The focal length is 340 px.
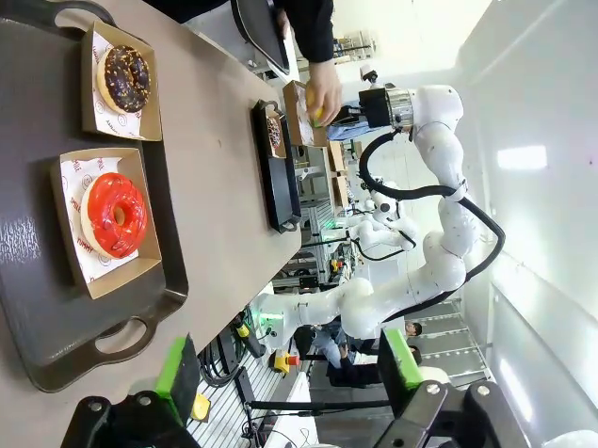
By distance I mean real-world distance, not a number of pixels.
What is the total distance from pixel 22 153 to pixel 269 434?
1.007 m

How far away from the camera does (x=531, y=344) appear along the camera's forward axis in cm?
261.0

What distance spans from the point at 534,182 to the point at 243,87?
8.866ft

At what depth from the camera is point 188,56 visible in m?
0.586

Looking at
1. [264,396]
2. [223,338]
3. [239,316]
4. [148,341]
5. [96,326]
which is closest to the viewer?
[96,326]

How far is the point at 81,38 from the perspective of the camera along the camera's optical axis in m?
0.313

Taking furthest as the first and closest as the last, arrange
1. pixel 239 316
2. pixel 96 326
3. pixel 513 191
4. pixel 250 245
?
pixel 513 191, pixel 239 316, pixel 250 245, pixel 96 326

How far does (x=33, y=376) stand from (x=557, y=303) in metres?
3.072

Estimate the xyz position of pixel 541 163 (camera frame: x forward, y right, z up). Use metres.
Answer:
(2.277, 1.989, 0.505)

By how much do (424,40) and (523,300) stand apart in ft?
11.469

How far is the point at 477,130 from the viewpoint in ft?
11.864

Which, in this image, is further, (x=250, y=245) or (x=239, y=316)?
(x=239, y=316)

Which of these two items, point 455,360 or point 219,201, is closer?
point 219,201

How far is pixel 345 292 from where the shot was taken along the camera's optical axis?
1.122 m

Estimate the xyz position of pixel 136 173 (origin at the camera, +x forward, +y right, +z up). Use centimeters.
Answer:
(39.2, -20.4, 6.4)

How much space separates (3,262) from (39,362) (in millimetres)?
99

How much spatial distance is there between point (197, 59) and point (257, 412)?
1031mm

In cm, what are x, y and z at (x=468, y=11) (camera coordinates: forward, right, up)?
(351.6, 225.6, 283.4)

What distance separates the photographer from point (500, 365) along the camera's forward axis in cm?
338.7

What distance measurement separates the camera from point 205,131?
25.04 inches

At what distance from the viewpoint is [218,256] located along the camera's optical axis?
0.632 metres

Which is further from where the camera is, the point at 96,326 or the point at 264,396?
the point at 264,396

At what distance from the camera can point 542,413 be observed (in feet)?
7.198
